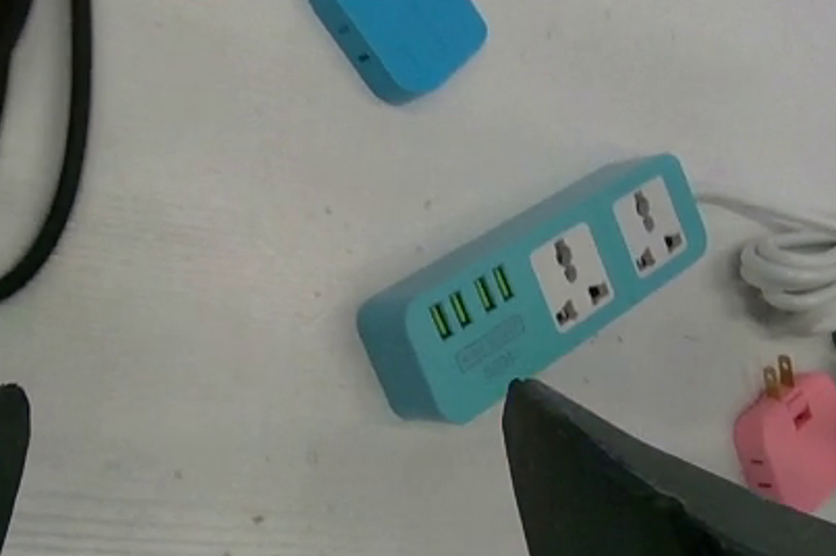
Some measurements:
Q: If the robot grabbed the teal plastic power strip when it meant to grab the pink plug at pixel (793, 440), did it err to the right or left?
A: Left.
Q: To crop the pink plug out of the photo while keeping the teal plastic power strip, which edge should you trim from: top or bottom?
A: Bottom.
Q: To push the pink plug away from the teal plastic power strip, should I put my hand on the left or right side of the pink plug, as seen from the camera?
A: Left.
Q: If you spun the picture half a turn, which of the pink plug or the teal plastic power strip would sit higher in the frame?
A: The pink plug.
